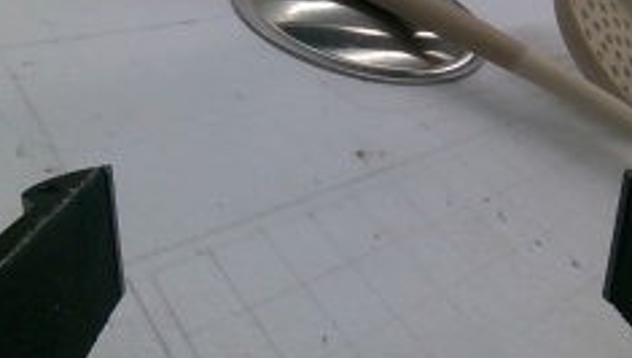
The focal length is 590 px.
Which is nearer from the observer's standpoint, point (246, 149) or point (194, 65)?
point (246, 149)

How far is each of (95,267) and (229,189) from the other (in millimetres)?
130

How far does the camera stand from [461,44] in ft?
0.943

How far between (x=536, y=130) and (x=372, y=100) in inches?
3.18

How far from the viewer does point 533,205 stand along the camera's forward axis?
0.236m

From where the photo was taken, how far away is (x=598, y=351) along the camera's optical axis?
187mm

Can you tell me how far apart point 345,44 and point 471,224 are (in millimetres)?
119

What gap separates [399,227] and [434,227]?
0.045 ft

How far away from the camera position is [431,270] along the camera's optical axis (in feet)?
0.649

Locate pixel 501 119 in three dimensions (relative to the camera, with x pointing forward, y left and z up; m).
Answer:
(0.279, -0.088, 0.028)

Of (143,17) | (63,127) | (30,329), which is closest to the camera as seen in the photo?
(30,329)

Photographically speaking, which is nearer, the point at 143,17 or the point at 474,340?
the point at 474,340

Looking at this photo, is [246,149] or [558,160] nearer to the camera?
[246,149]

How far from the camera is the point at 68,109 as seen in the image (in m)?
0.220

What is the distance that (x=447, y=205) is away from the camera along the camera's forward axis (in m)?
0.225

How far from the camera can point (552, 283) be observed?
0.205 metres

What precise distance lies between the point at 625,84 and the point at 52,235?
12.11 inches

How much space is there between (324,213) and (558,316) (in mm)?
85

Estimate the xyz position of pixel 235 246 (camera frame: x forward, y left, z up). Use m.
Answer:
(0.188, 0.026, -0.021)

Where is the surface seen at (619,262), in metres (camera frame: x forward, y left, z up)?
(0.094, -0.048, -0.013)

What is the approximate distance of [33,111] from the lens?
0.215 m

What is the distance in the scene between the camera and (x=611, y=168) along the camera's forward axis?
0.268m

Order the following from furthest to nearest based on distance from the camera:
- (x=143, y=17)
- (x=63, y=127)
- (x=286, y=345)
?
(x=143, y=17) → (x=63, y=127) → (x=286, y=345)
